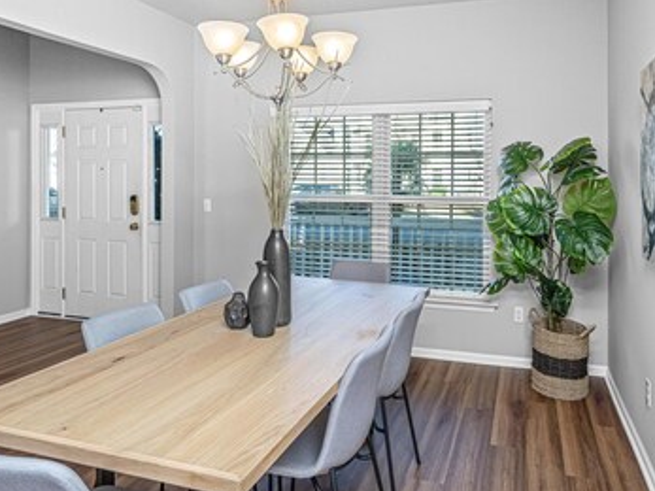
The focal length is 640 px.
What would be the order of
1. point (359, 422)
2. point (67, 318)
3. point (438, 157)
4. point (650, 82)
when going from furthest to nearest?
point (67, 318)
point (438, 157)
point (650, 82)
point (359, 422)

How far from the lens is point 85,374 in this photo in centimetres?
192

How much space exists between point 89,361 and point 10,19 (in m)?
2.26

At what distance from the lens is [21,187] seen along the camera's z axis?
5718mm

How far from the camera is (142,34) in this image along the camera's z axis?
179 inches

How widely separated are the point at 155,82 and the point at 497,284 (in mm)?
3025

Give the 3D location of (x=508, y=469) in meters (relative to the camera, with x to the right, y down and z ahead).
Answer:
(0.80, 1.01, 3.11)

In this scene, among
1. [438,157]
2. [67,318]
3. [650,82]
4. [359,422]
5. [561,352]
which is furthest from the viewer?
[67,318]

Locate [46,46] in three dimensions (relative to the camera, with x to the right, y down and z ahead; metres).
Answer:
(-2.66, -1.88, 5.67)

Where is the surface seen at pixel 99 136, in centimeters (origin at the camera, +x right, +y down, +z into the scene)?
(-211, -100, 565)

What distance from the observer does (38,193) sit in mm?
5797

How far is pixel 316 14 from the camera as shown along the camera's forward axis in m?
4.93

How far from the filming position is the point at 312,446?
2180 millimetres

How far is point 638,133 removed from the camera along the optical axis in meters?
3.31

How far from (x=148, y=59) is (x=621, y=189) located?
3.29 meters

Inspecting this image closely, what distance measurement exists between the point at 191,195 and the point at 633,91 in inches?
128

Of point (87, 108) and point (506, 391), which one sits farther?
point (87, 108)

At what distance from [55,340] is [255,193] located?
202cm

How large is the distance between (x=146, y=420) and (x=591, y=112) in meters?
3.98

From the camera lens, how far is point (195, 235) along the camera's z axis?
5.37m

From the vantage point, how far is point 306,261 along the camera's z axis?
17.3 feet

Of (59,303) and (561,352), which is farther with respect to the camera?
(59,303)
